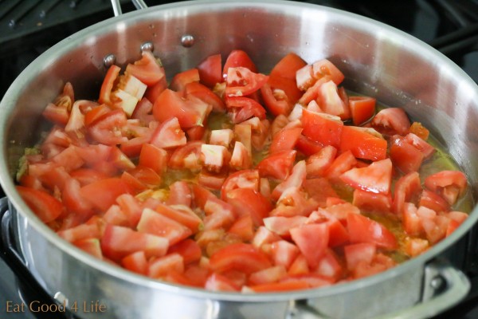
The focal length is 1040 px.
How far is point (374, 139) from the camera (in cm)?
67.5
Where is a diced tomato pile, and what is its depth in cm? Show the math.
Location: (240, 175)
Opposite edges: (23, 162), (466, 191)
Apparent size = sqrt((466 - 23)^2 + (191 - 162)^2) = 444 px
Physical size ≈ 27.8 cm
Depth = focal length * physical size / apparent size = 1040 * 27.8 / 444 = 65.1 cm
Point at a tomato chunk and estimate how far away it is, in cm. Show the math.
Location: (41, 203)
Opposite edges: (17, 186), (59, 215)
Apparent size = sqrt((59 - 17)^2 + (215 - 186)^2) = 51 px
Physical size ≈ 2.9 cm
Depth = focal length * physical size / apparent size = 1040 * 2.9 / 51 = 59.1 cm
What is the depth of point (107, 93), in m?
0.695
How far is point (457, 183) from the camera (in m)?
0.656
